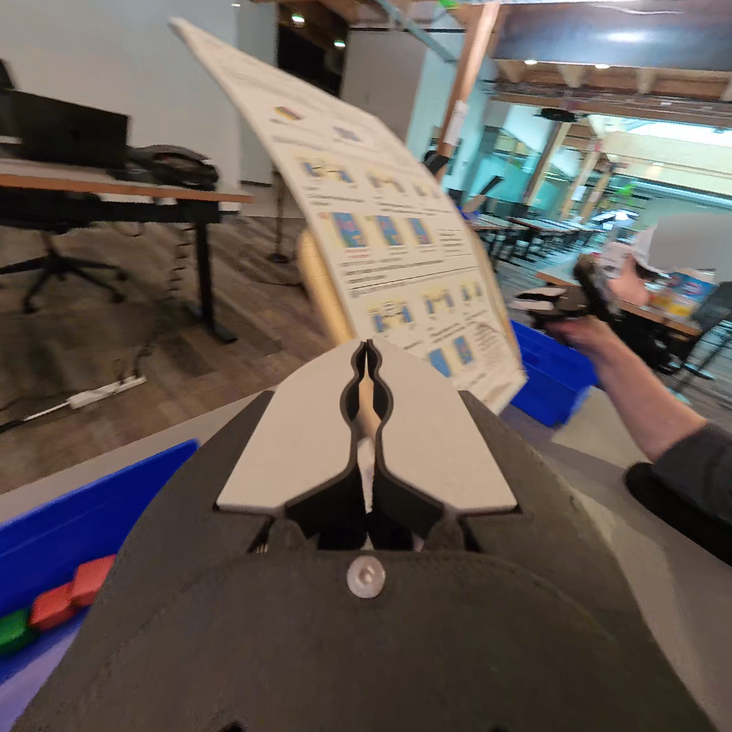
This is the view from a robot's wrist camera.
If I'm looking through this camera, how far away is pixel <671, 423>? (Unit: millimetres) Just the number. 500
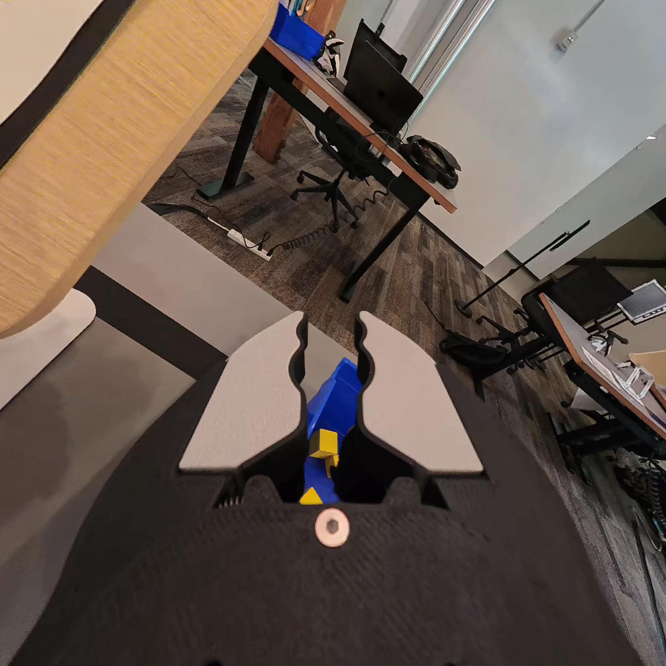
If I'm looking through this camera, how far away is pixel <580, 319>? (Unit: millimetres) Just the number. 2534
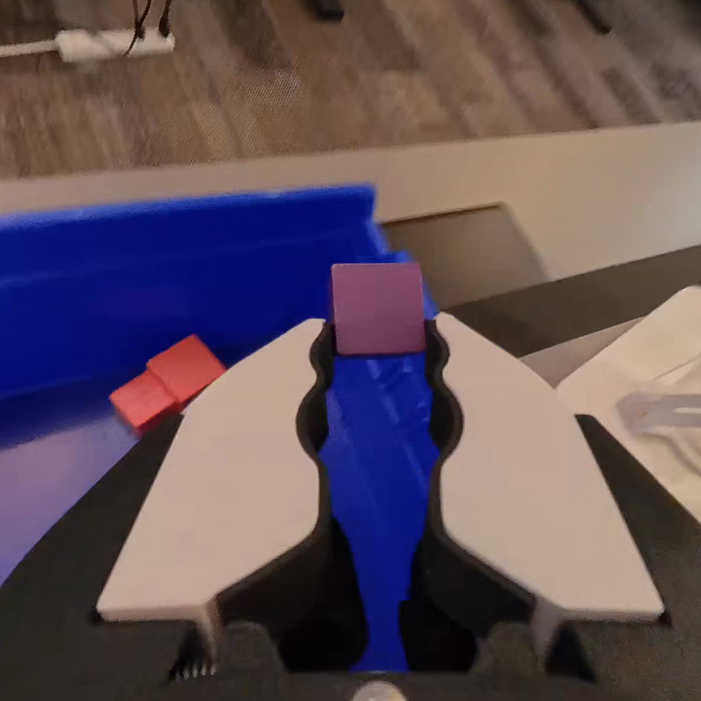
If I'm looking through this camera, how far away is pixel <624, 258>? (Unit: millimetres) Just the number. 411
